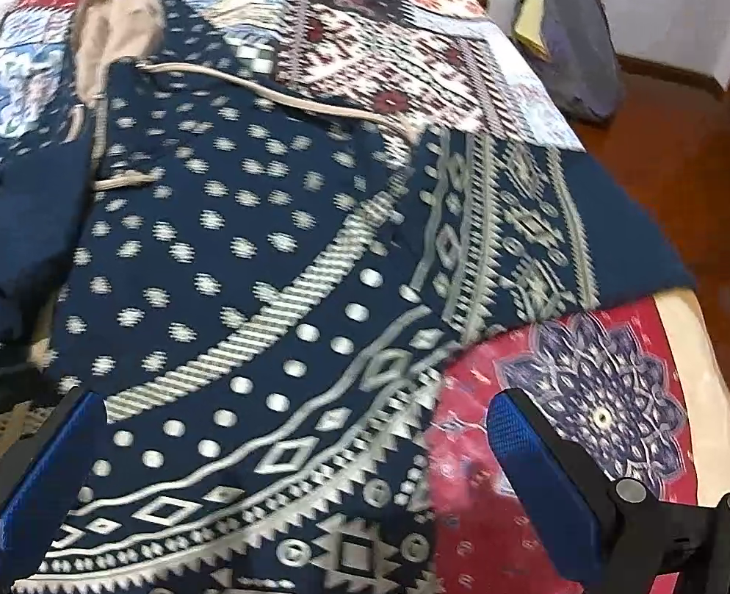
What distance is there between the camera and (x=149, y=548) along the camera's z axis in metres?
0.155

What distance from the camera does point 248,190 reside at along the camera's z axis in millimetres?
242

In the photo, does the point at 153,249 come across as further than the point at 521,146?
No

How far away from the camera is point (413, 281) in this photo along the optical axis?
22.7cm

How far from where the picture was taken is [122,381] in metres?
0.198

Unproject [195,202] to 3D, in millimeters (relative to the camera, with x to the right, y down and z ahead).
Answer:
(-94, -53, 236)

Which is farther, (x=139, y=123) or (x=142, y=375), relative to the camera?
(x=139, y=123)

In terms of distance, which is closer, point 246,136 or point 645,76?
point 246,136

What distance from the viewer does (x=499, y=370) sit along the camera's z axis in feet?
0.702

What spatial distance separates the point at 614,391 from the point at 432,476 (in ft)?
0.336

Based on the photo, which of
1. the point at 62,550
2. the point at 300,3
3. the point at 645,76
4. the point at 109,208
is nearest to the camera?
the point at 62,550

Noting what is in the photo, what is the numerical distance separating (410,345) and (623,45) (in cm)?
169.4

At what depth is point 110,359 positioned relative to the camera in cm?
20.2

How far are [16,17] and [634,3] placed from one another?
5.627 ft

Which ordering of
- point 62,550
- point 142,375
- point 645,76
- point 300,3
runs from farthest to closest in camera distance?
point 645,76 → point 300,3 → point 142,375 → point 62,550

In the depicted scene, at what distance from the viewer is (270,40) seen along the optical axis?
1.157 feet

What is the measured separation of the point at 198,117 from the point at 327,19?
214mm

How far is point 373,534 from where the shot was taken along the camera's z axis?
0.164 m

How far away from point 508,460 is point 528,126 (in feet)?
1.091

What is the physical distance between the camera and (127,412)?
190mm

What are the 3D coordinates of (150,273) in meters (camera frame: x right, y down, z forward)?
(-0.113, -0.012, 0.220)

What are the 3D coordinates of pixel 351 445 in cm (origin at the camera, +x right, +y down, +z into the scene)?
(-0.4, 6.3, 18.6)

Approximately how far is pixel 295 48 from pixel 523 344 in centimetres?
32.0
